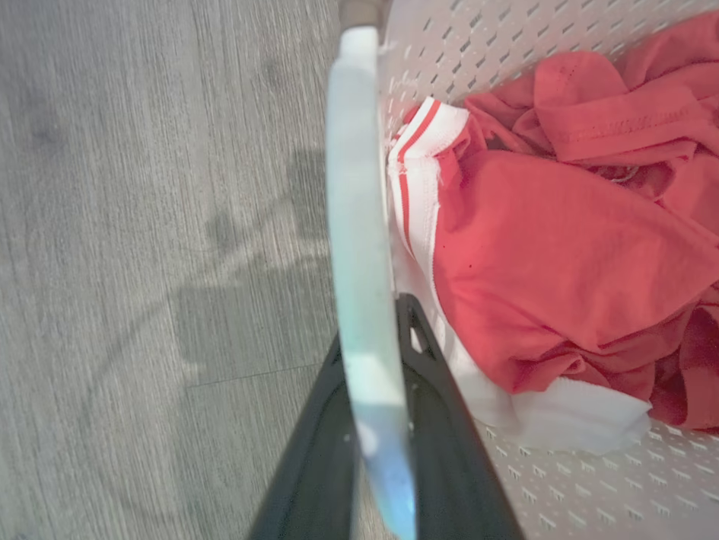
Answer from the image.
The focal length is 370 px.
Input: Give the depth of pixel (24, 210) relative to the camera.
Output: The depth is 23.1 cm.
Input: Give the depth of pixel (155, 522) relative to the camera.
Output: The depth is 24.2 cm.
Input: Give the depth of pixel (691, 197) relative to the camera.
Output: The depth is 16.2 cm.
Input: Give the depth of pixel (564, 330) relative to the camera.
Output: The depth is 17.1 cm.
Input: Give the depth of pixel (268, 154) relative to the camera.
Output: The depth is 22.8 cm.
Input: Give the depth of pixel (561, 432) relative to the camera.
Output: The depth is 17.6 cm.
